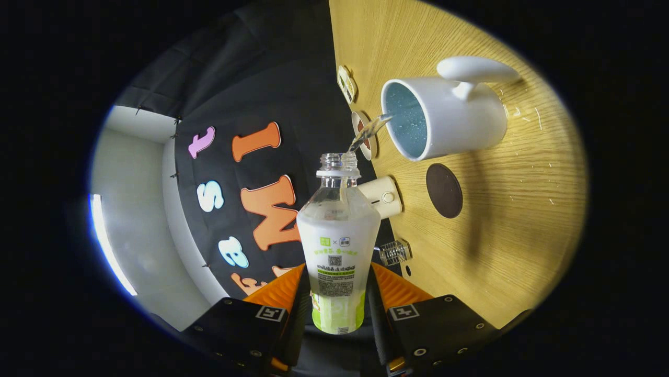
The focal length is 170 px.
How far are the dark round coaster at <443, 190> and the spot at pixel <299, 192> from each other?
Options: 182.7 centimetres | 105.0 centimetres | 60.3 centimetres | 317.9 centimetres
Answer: 60.3 centimetres
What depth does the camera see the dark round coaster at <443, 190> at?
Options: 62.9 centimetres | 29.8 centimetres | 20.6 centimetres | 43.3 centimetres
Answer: 20.6 centimetres
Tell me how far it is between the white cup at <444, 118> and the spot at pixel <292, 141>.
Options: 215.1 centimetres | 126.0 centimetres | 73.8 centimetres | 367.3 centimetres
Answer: 73.8 centimetres
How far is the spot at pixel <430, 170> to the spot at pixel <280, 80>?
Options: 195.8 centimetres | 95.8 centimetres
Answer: 95.8 centimetres
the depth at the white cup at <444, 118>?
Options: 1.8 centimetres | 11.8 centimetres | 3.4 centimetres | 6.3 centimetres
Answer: 6.3 centimetres
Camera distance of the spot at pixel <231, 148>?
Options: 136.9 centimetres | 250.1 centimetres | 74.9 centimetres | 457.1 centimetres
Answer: 74.9 centimetres
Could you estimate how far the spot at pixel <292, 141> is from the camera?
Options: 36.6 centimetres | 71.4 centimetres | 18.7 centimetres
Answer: 71.4 centimetres
